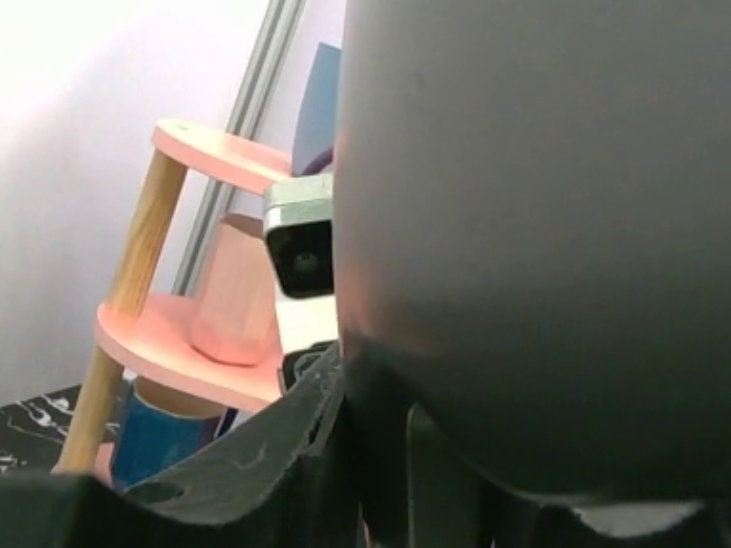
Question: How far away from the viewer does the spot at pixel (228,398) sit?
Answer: 60.1 cm

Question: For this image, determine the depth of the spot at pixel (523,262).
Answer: 6.4 cm

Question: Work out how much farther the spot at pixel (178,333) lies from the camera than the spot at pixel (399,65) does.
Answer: 57.9 cm

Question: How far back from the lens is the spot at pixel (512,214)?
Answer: 6.5 cm

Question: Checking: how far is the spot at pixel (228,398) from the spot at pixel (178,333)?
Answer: 8.9 cm

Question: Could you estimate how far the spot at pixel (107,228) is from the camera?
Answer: 84.2 cm

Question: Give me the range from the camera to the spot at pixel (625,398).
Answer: 6.0 cm

